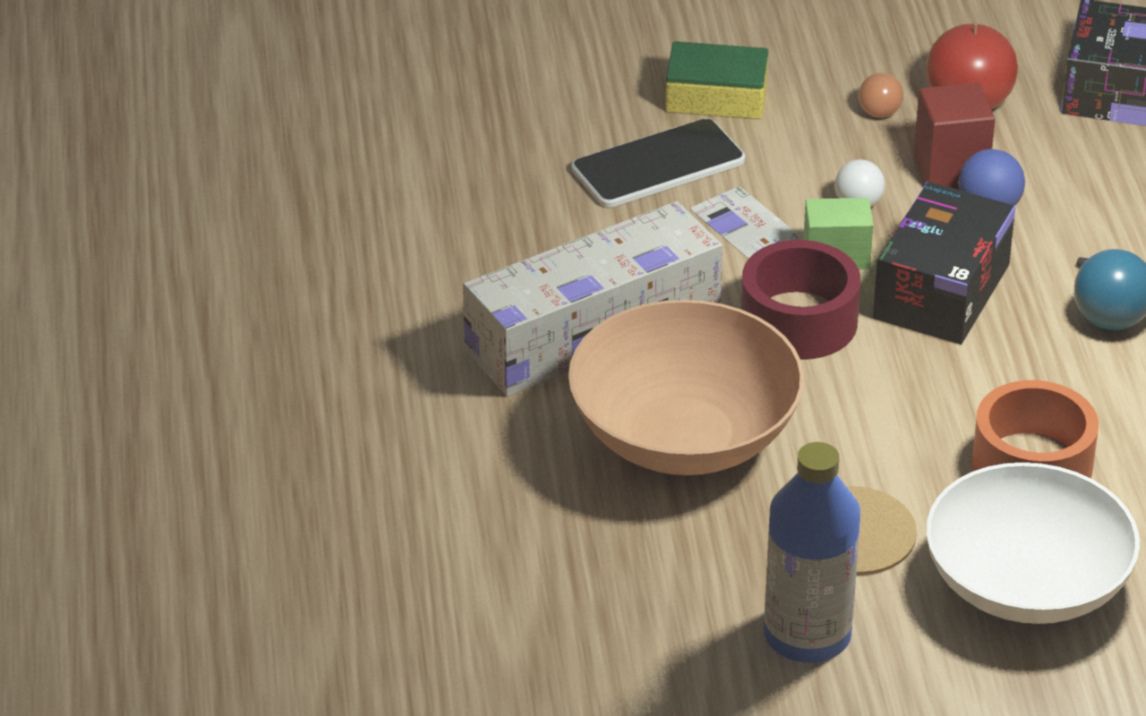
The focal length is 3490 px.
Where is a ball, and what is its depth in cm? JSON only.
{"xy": [881, 95], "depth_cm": 307.6}
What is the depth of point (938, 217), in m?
2.891
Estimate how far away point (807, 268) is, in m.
2.901
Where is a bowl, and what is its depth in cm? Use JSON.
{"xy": [686, 385], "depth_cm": 281.9}
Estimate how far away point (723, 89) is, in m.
3.083
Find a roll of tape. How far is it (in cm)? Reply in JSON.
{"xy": [808, 277], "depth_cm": 290.7}
